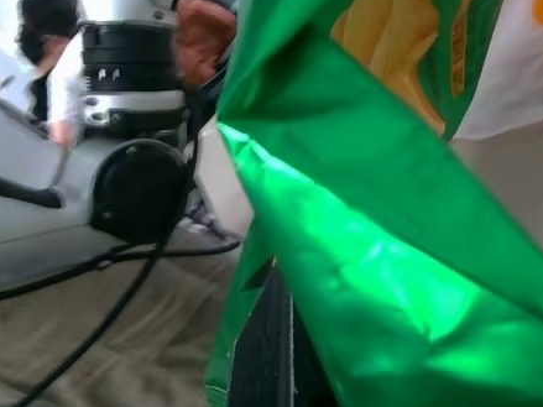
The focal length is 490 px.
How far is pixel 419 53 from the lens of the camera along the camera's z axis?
0.416ft

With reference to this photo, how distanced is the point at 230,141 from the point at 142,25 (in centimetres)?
27.3

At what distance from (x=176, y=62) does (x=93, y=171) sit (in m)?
0.093

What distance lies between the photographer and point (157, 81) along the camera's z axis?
0.320 m

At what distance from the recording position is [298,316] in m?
0.065

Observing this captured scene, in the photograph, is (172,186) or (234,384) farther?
(172,186)

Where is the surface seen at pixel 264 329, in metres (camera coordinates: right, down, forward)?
(-0.001, 0.017, 0.067)

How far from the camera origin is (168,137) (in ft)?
1.087

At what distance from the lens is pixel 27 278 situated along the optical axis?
0.971 ft

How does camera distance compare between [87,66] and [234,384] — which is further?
[87,66]

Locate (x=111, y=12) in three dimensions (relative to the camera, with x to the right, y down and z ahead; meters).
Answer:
(-0.098, -0.117, 0.299)

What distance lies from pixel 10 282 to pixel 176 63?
17.1 centimetres

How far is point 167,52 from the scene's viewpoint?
1.050 feet

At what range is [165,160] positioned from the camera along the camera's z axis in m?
0.314

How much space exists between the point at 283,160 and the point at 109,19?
0.920 ft

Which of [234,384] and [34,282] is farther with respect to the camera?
[34,282]

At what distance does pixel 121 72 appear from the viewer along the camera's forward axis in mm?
310
